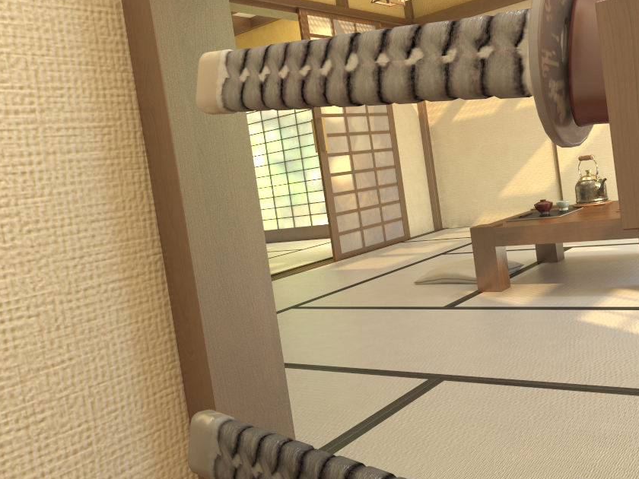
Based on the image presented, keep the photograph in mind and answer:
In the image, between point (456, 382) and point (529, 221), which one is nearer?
point (456, 382)

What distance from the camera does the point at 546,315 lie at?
2926 mm

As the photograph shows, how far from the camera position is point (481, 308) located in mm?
3246

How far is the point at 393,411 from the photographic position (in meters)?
2.01

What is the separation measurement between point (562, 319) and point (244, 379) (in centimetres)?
195

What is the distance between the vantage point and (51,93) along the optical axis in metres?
1.04

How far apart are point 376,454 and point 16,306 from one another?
1048 mm

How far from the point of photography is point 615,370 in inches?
82.5

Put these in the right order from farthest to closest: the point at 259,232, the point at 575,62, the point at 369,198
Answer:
the point at 369,198 → the point at 259,232 → the point at 575,62

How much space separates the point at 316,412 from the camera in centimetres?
210

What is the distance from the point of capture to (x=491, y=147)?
7.26 meters

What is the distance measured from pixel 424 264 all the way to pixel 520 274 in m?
1.07

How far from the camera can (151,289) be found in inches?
45.9

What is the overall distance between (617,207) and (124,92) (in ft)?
10.5

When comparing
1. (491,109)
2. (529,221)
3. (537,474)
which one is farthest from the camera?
(491,109)

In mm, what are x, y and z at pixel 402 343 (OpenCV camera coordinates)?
(342, 427, 2795)

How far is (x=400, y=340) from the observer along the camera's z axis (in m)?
2.85

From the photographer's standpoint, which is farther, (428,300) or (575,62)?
(428,300)

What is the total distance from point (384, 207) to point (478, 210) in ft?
4.26

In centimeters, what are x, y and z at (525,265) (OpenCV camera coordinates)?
(130, 17, 430)

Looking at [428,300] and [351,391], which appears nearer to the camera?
[351,391]

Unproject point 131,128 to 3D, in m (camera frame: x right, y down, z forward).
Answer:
(-0.32, -0.19, 1.15)

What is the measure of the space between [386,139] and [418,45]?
6.62 m
